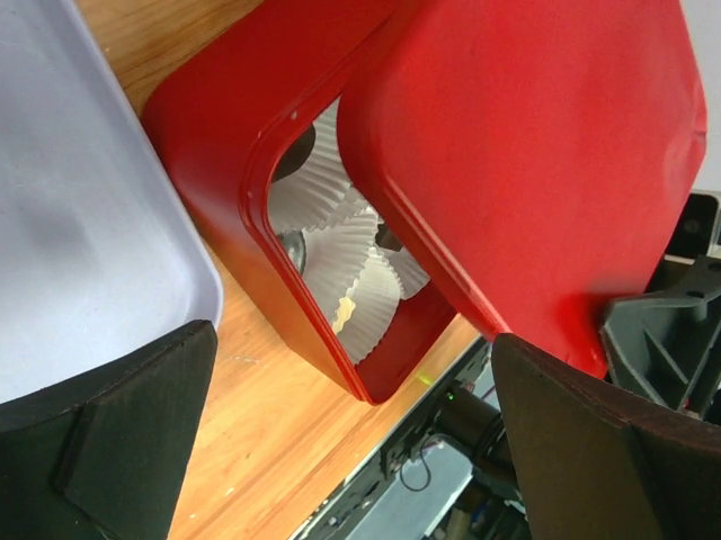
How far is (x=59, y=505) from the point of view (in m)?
0.07

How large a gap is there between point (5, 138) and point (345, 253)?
12.6 centimetres

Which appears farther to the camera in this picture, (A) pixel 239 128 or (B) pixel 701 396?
(B) pixel 701 396

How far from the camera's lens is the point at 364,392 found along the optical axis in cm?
24.3

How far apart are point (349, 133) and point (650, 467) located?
0.09 metres

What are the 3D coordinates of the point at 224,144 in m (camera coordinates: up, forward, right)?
(0.033, 0.126, -0.035)

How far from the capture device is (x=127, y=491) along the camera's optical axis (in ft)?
0.30

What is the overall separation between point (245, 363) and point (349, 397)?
138mm

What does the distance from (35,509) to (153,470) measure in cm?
4.0

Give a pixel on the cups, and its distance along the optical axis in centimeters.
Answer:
[340, 248], 21.2 centimeters

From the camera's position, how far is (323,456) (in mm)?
386

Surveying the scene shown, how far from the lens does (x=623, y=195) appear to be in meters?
0.21

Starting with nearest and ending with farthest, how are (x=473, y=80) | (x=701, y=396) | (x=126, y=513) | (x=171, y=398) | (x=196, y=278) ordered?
(x=126, y=513)
(x=171, y=398)
(x=473, y=80)
(x=196, y=278)
(x=701, y=396)

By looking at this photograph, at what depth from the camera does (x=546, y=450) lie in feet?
0.34

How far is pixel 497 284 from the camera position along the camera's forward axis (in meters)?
0.16

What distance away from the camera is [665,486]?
0.07 metres

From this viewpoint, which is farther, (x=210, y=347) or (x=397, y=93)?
(x=210, y=347)

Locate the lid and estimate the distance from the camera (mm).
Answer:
(532, 146), 163 mm

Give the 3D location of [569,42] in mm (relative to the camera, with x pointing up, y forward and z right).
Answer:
(78, 166, 71)
